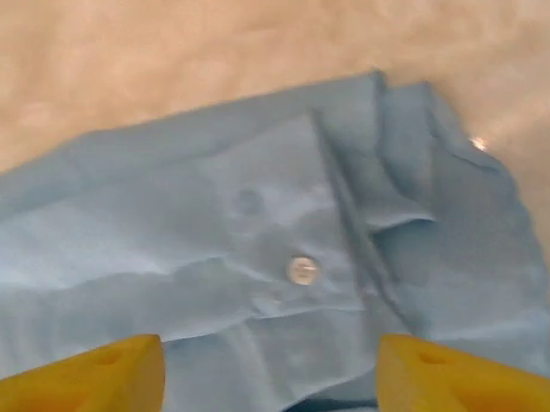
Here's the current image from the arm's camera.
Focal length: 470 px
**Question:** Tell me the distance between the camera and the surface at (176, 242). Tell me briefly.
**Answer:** About 21.7 centimeters from the camera.

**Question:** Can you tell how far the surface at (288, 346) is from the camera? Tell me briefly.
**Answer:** 21.5 centimeters or so.

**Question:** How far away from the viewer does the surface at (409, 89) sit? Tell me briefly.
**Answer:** Around 19.6 centimeters.

